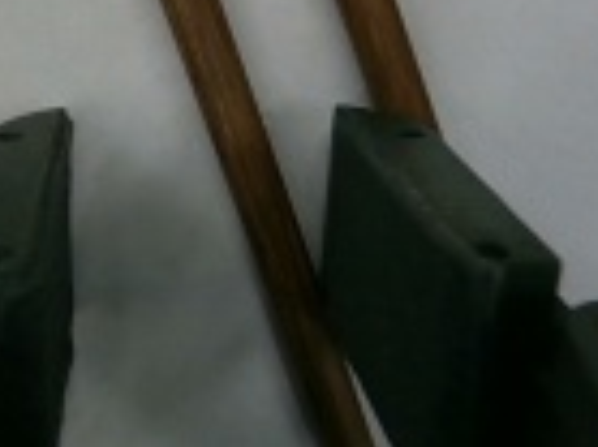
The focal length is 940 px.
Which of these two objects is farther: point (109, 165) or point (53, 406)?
point (109, 165)

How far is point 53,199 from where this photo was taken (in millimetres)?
79

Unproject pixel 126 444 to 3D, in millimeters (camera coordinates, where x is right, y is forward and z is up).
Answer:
(-21, 113, -26)

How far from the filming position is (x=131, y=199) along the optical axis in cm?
10.9

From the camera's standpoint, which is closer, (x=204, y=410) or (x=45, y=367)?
(x=45, y=367)

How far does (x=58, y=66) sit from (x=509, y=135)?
5.4 cm

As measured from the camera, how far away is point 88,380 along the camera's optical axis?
0.364ft

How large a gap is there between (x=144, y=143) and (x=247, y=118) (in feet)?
0.041

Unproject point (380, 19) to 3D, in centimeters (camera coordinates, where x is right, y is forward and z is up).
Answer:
(0.9, 10.8, 2.3)

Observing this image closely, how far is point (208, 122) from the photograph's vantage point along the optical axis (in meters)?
0.109

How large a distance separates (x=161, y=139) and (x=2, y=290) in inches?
1.80

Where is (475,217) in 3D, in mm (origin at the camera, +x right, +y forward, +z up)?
(13, 78, 1)

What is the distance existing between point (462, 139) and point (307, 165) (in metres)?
0.019

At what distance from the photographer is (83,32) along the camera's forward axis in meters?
0.105

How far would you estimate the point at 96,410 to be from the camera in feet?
0.366

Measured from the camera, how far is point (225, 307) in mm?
113

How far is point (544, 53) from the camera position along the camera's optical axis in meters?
0.115

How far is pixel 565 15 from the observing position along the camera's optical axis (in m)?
0.115

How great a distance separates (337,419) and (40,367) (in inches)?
2.14
